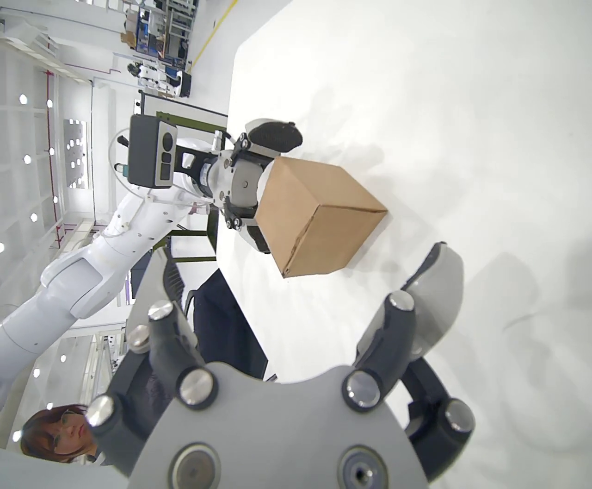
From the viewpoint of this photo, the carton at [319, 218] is 17.0 centimeters away.
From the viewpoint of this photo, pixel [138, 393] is 6.6 centimeters away.
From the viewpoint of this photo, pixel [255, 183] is 26.8 centimeters away.
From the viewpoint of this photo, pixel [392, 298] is 7.6 centimeters away.
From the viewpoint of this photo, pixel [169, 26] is 378.9 centimeters away.
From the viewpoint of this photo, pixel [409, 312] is 7.2 centimeters away.
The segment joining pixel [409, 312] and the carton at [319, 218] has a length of 10.6 centimeters.
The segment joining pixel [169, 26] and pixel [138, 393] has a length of 580.1 centimeters.
